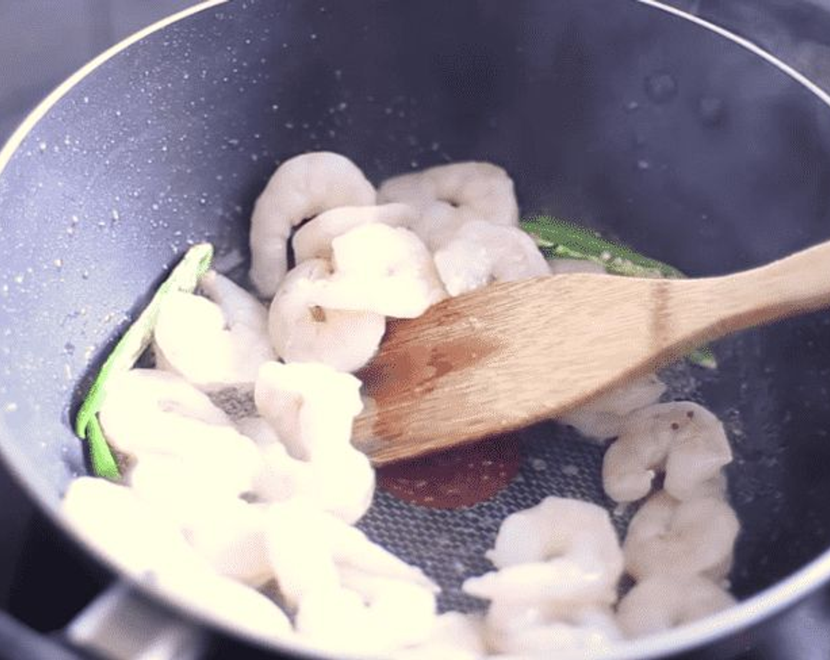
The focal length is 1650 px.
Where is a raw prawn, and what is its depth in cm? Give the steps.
Position in the image: (164, 556)
Edges: (69, 489), (285, 636)
Size in the image = sqrt((285 - 69)^2 + (636 - 489)^2) = 261 px
Real size ≈ 6.5 cm
Depth = focal length * real size / size in the image = 1650 * 6.5 / 261 = 41.1 cm
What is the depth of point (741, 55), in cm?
50.4
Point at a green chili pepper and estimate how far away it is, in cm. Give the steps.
Position in the image: (131, 356)
Edges: (93, 471), (199, 243)
Size in the image = sqrt((199 - 93)^2 + (471 - 243)^2) = 251 px
Real size ≈ 7.7 cm
Depth = focal length * real size / size in the image = 1650 * 7.7 / 251 = 50.6 cm
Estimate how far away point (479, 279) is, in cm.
51.6
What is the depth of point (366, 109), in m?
0.555
